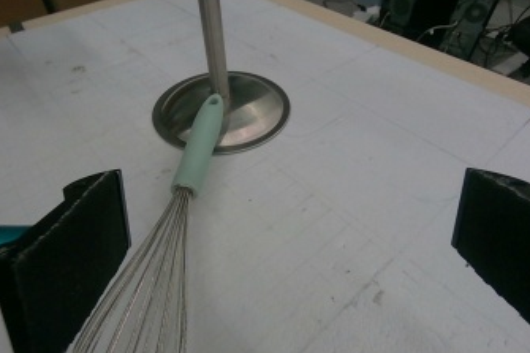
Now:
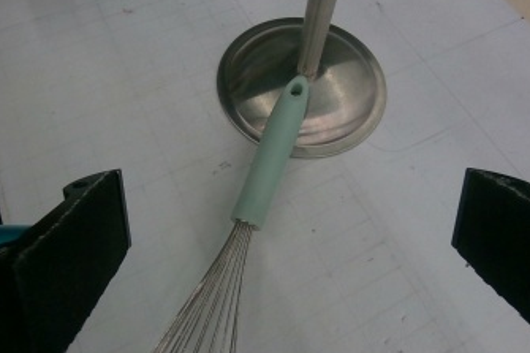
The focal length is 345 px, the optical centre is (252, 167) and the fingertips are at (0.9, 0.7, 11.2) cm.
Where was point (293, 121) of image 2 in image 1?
[213, 118]
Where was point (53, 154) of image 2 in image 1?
[9, 194]
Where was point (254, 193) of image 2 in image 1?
[189, 163]
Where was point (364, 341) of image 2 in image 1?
[313, 269]
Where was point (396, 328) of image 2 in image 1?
[339, 254]
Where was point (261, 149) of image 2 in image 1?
[190, 138]
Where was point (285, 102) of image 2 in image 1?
[205, 108]
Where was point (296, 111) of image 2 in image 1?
[215, 112]
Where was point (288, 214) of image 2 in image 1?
[226, 193]
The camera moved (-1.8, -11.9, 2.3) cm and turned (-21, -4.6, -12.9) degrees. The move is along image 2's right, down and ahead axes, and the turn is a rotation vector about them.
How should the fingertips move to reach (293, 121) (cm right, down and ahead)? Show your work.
In image 1: (213, 118)
Lens distortion: small
Corrected for the turn = (213, 118) rotated by (21, 4.6, 12.9) degrees = (267, -29)
Parallax in y = -29 - 121 = -150 px
Pixels from centre = -29 - 167 = -196 px
Depth = (focal length * move down - pixels from centre * move ahead) / parallax = (345 * (-11.9) - (-196) * 2.3) / (-150) = (-4105.5 - (-450.8)) / (-150) = -3654.7 / (-150) = 24.4 cm
Right of the camera = (x - centre x) * depth / focal length = (293 - 252) * 24.4 / 345 = 2.9 cm
Down from the camera = (y - centre y) * depth / focal length = (121 - 167) * 24.4 / 345 = -3.3 cm
From the fingertips = (right, down, depth) - fingertips = (2.9, -3.3, 24.4) - (0.9, 0.7, 11.2) = (2.0, -4.0, 13.2) cm
Between the fingers? no
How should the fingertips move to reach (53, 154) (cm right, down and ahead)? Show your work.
In image 1: (9, 194)
Lens distortion: small
Corrected for the turn = (9, 194) rotated by (21, 4.6, 12.9) degrees = (48, 13)
Parallax in y = 13 - 154 = -141 px
Pixels from centre = 13 - 167 = -154 px
Depth = (focal length * move down - pixels from centre * move ahead) / parallax = (345 * (-11.9) - (-154) * 2.3) / (-141) = (-4105.5 - (-354.2)) / (-141) = -3751.3 / (-141) = 26.6 cm
Right of the camera ≈ -15.5 cm
Down from the camera ≈ -1.0 cm
From the fingertips = (right, down, depth) - fingertips = (-15.5, -1.0, 26.6) - (0.9, 0.7, 11.2) = (-16.4, -1.7, 15.4) cm
Between the fingers? no
